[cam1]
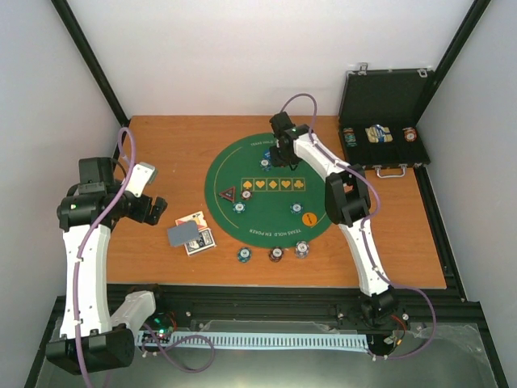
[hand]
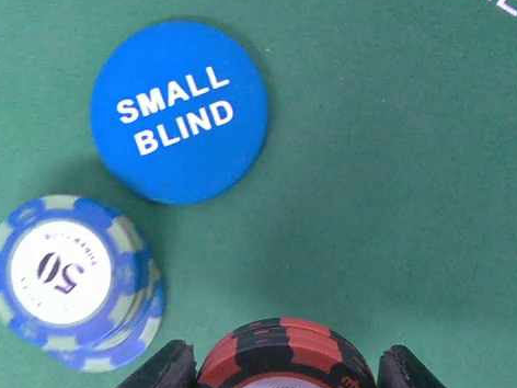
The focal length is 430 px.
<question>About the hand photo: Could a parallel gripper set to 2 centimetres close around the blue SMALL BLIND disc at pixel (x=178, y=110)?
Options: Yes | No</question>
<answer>No</answer>
